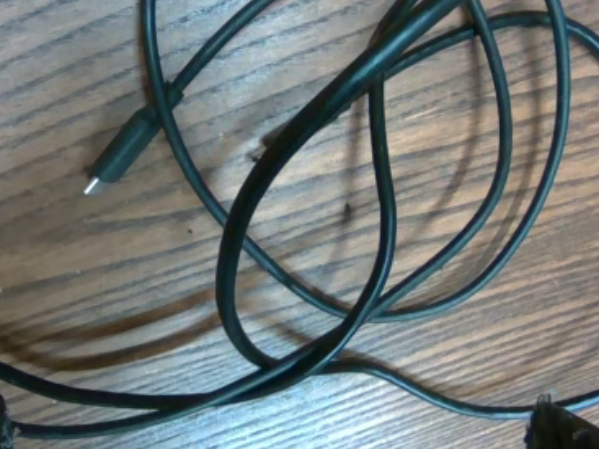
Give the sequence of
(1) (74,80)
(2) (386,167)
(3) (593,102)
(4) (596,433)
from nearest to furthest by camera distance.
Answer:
(4) (596,433) < (1) (74,80) < (2) (386,167) < (3) (593,102)

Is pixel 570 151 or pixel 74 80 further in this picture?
pixel 570 151

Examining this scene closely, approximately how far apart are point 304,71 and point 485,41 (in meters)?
0.061

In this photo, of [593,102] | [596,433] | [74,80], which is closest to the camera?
[596,433]

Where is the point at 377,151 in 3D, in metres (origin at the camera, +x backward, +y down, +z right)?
(-0.173, -0.024, 0.025)

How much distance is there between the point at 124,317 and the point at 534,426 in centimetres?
12.6

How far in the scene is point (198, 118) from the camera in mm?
164

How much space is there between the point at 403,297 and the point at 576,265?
0.072 metres

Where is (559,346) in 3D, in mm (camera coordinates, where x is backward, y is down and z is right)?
(-216, 50, 105)

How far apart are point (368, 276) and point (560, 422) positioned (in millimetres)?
105

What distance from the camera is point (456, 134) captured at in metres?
0.186

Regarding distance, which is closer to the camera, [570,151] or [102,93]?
[102,93]

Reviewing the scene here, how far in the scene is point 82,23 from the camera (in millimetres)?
151

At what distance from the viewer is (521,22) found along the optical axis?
181mm

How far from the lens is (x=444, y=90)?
182 mm

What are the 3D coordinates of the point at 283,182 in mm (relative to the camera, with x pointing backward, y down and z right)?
(-175, -14, -6)

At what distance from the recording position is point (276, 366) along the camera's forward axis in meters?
0.181

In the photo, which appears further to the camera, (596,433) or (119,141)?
(119,141)

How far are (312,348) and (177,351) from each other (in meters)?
0.047

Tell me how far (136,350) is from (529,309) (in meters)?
0.149

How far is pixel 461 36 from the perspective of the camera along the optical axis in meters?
0.177

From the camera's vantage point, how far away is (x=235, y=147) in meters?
0.169

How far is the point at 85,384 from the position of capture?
17.3 centimetres
